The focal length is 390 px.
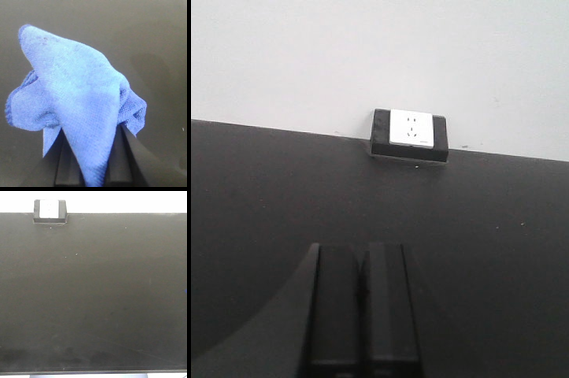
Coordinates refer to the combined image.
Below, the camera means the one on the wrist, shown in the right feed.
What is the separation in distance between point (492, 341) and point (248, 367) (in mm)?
319

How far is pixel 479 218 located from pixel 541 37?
41.1cm

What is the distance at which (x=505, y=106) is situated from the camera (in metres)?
0.798

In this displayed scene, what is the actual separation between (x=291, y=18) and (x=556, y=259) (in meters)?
0.588

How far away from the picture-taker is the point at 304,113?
783mm

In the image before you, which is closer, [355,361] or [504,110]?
[355,361]

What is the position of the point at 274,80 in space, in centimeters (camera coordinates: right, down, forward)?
(-20.6, -21.3, 75.1)

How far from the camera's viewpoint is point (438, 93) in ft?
2.555

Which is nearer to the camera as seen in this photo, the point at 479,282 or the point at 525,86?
the point at 479,282

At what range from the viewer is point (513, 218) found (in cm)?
56.9

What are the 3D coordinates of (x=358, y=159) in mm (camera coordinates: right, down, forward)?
(-38, -52, 692)

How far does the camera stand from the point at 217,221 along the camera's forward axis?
1.464 feet

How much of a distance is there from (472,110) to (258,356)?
30.77 inches

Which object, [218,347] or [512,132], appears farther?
[512,132]

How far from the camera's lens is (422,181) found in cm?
64.6

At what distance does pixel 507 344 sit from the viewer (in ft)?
1.132

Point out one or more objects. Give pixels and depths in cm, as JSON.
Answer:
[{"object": "socket box", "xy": [410, 135], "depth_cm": 74.3}, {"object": "white wall", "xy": [354, 55], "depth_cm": 73.8}]

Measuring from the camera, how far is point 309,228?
463mm
